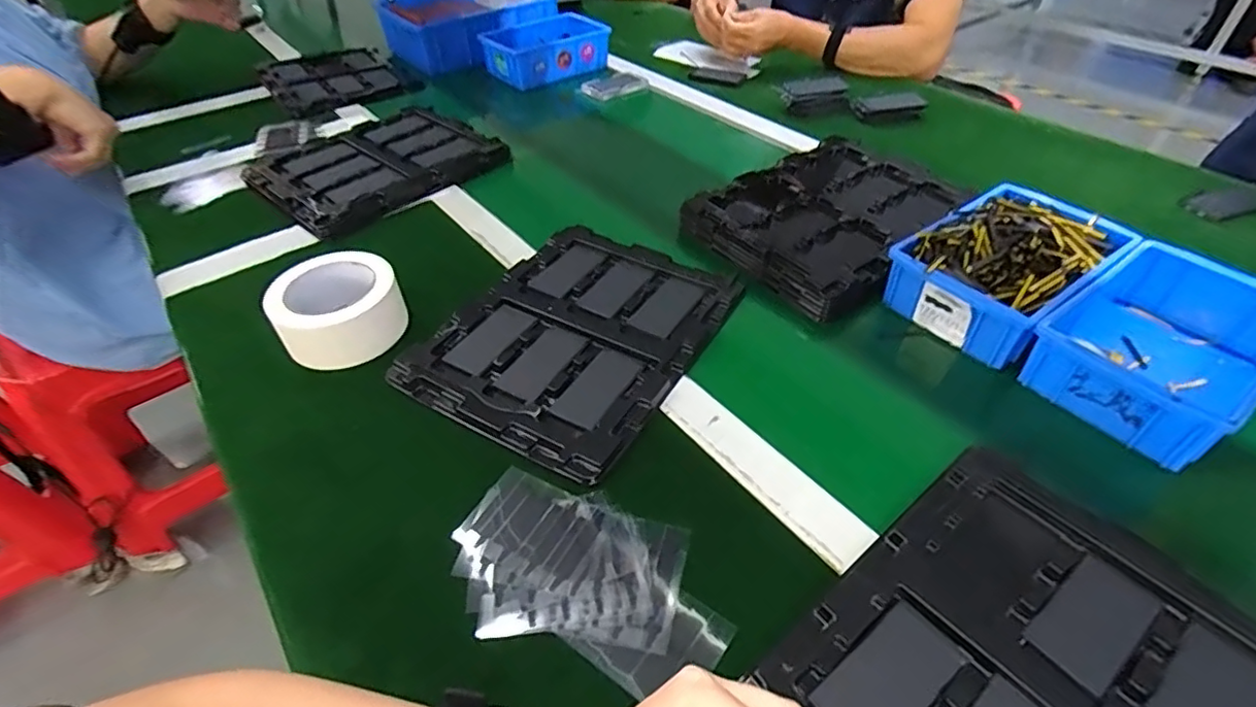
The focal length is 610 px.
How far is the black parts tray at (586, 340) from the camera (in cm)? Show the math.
Endpoints: (386, 377), (743, 287)
Real span ≈ 34.4 cm
Apparent span = √((743 - 386)² + (377 - 287)²) = 368 px
Distance from the camera = focal length · real span / apparent span = 610 · 34.4 / 368 = 57.0 cm
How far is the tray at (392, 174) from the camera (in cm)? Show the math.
Endpoints: (280, 211), (497, 137)
Real span ≈ 30.4 cm
Apparent span = √((497 - 280)² + (211 - 137)²) = 229 px
Distance from the camera = focal length · real span / apparent span = 610 · 30.4 / 229 = 81.0 cm
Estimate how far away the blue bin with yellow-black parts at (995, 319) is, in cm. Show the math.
Endpoints: (883, 300), (1140, 236)
Real span ≈ 24.9 cm
Apparent span = √((1140 - 883)² + (300 - 236)²) = 265 px
Distance from the camera = focal length · real span / apparent span = 610 · 24.9 / 265 = 57.3 cm
